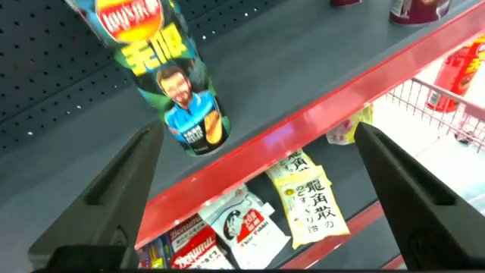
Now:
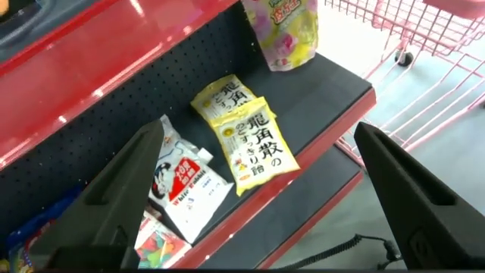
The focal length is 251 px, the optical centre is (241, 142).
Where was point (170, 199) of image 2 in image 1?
[238, 242]
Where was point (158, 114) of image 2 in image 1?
hidden
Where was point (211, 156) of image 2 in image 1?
[272, 210]
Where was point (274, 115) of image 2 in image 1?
[330, 183]
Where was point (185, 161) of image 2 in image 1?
[252, 211]
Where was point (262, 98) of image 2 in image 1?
[320, 166]
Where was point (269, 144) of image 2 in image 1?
[324, 208]
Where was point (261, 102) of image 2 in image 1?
[319, 170]
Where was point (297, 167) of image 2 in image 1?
[347, 231]
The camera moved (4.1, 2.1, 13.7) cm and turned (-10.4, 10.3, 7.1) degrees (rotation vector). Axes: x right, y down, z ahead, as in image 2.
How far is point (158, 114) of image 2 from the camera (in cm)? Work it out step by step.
In image 1: hidden, so can't triangulate
Depth by eye ≈ 59.4 cm
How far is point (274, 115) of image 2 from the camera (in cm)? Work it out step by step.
In image 1: (330, 183)
Lens distortion: small
With the camera's turn undone = (330, 183) rotated by (10.4, -10.3, -7.1) degrees = (283, 128)
Parallax in y = 128 − 115 = 13 px
Pixels from centre = 128 − 142 = -14 px
Depth = (focal length × move down − pixels from centre × move ahead) ÷ parallax = (251 × 2.1 − (-14) × 13.7) ÷ 13 = (527.1 − (-191.8)) ÷ 13 = 718.9 ÷ 13 = 55.3 cm
